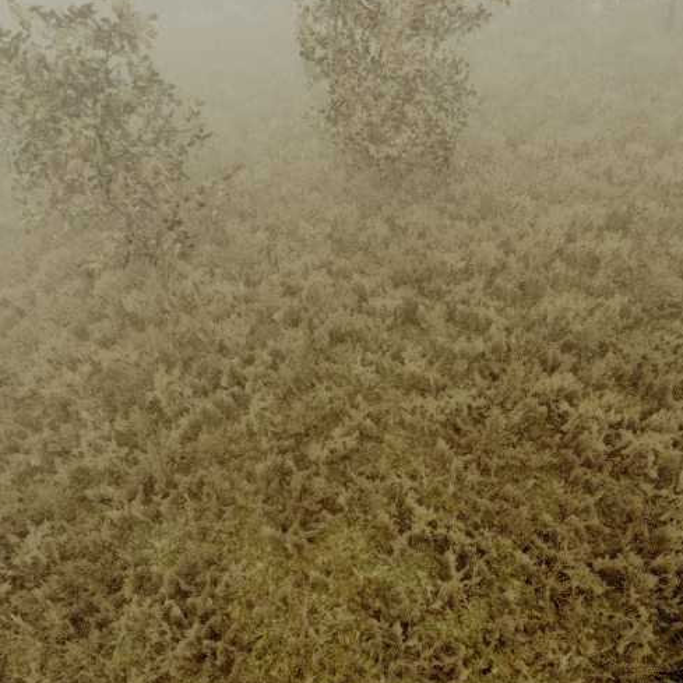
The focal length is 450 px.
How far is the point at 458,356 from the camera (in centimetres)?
593

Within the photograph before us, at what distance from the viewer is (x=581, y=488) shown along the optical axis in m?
4.53

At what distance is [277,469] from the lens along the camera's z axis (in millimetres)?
5083

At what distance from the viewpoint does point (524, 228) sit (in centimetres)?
753

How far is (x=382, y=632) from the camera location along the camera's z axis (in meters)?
4.00

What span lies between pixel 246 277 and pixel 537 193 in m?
5.35

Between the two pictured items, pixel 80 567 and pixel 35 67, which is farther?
pixel 35 67

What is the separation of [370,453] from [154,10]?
940 inches

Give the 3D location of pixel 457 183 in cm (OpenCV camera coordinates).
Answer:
(211, -290, 860)

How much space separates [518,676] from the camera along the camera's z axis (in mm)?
3647

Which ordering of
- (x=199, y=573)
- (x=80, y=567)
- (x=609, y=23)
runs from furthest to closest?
(x=609, y=23)
(x=199, y=573)
(x=80, y=567)

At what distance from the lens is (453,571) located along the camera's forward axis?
399 cm

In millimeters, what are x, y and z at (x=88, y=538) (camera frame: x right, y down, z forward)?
(-2589, 2014, 4307)

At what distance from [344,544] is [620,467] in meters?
3.06

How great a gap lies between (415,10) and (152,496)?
719 centimetres

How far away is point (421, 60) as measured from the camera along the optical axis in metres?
7.01

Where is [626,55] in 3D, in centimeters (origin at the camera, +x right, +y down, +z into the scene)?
(723, -729, 1235)

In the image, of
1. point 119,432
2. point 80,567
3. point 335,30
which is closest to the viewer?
point 80,567

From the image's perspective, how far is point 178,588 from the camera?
4.33m

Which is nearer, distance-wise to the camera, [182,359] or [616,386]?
[616,386]

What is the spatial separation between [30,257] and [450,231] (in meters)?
7.58

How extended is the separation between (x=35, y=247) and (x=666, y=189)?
1110 cm

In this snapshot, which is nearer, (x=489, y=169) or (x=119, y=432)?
(x=119, y=432)
